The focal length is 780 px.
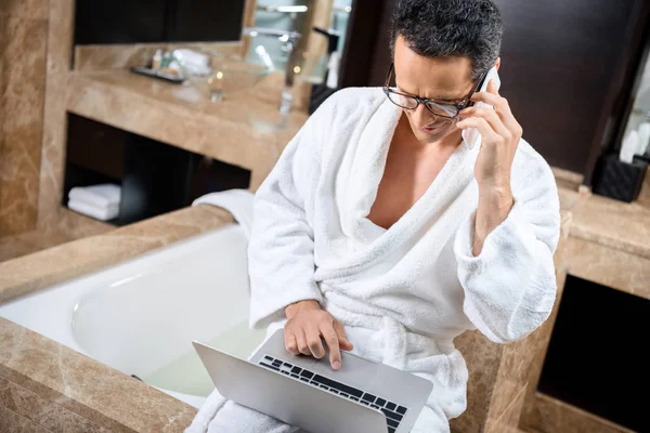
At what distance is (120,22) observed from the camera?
3.15 m

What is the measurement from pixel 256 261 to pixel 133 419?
0.40 meters

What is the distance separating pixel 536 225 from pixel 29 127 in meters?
2.35

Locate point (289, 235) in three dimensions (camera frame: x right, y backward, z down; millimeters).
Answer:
(-72, -1595, 39)

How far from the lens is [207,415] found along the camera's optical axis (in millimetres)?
1361

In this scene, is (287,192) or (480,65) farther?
(287,192)

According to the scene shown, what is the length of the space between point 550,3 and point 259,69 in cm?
115

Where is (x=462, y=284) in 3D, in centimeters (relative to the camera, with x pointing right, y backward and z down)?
(23, -131, 11)

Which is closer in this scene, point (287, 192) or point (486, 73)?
point (486, 73)

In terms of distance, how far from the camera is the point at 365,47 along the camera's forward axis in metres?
2.79

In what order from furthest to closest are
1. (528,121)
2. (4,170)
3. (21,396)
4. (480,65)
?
(4,170) → (528,121) → (21,396) → (480,65)

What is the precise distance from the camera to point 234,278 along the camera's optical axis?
7.70 feet

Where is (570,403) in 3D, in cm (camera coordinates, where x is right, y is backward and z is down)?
(81, -255, 61)

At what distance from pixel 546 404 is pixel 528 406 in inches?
2.6

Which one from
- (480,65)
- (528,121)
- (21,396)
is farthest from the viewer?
(528,121)

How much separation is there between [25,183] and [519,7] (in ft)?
6.70

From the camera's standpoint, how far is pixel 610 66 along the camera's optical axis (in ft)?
8.10

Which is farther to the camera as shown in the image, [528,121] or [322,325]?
[528,121]

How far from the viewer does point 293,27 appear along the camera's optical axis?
2.98m

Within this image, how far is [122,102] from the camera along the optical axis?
2910mm

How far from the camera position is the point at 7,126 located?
3.00 meters

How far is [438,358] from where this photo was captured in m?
1.48

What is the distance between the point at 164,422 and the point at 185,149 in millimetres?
1695
